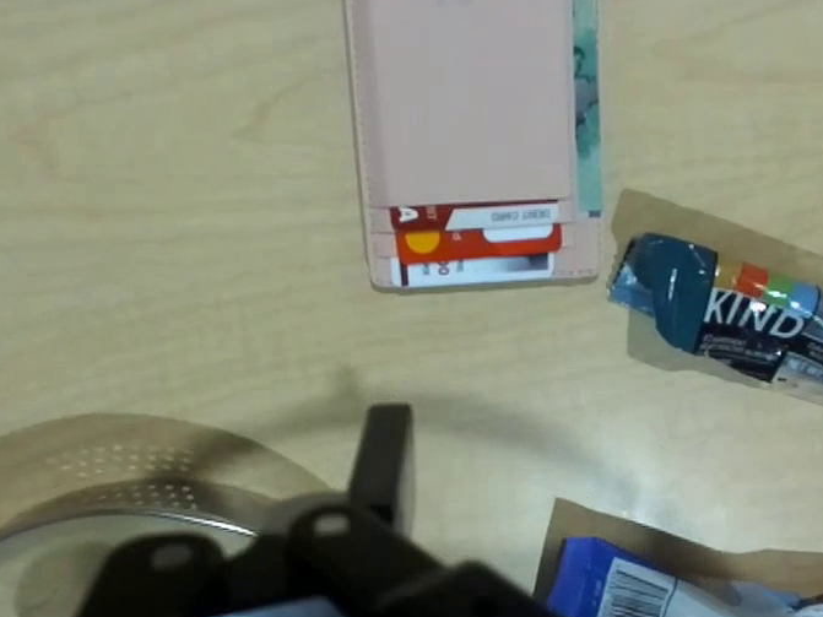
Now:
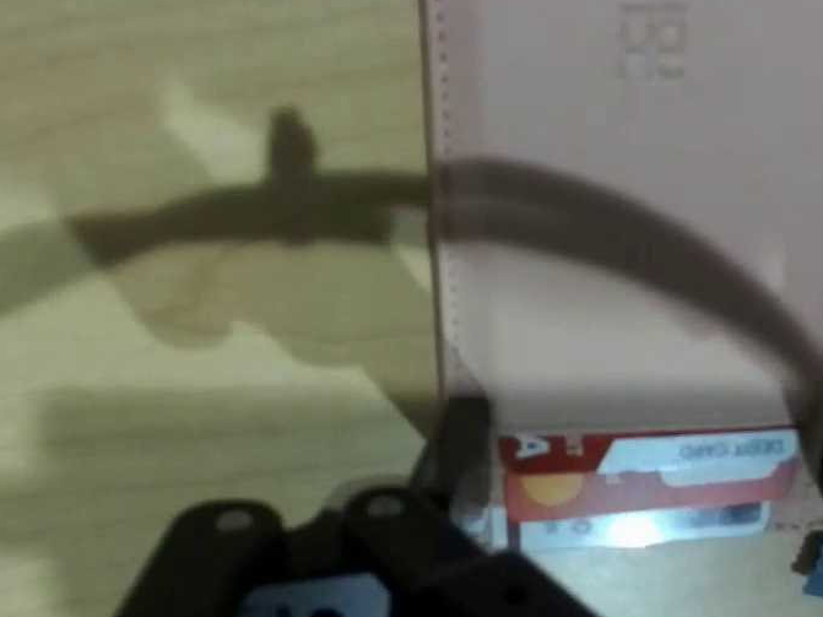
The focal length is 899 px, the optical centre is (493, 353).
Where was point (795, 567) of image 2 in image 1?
[613, 295]
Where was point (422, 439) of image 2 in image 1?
on the gripper
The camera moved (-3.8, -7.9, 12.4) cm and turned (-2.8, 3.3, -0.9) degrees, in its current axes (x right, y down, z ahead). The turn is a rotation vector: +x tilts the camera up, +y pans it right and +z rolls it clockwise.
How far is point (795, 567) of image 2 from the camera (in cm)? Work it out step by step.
In image 1: (613, 295)
Lens distortion: small
Corrected for the turn = (613, 295) rotated by (2.8, -3.3, 0.9) degrees = (562, 253)
Disparity in y = 253 - 567 = -314 px
Pixels from centre = 253 - 353 = -100 px
Depth = (focal length × move down - pixels from centre × move ahead) / disparity = (899 × (-7.9) - (-100) × 12.4) / (-314) = (-7102.1 - (-1240)) / (-314) = -5862.1 / (-314) = 18.7 cm
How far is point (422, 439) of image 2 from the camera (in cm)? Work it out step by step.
In image 1: it moves with the camera, so can't triangulate
Depth by eye ≈ 13.9 cm
